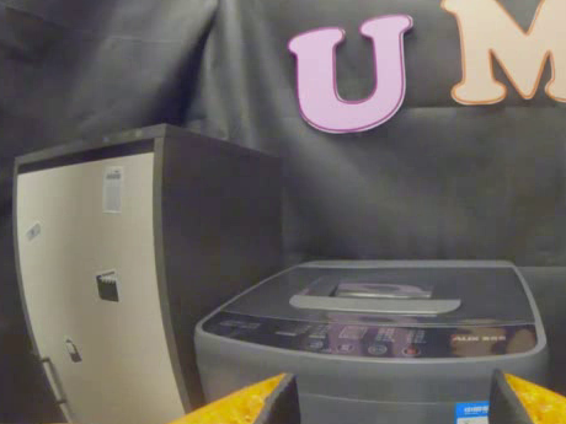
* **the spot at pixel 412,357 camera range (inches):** 13
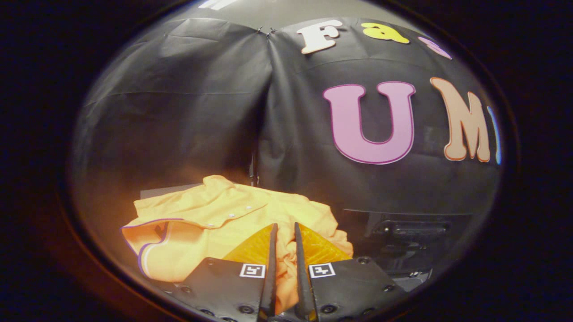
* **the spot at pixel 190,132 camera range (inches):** 17
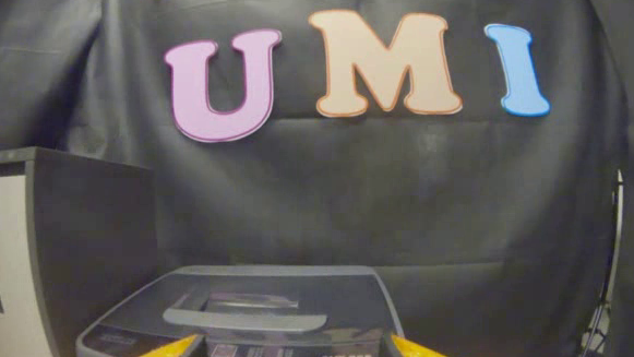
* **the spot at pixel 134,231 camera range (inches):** 20
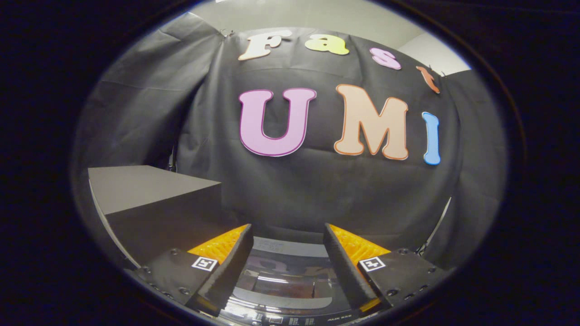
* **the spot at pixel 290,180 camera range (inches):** 21
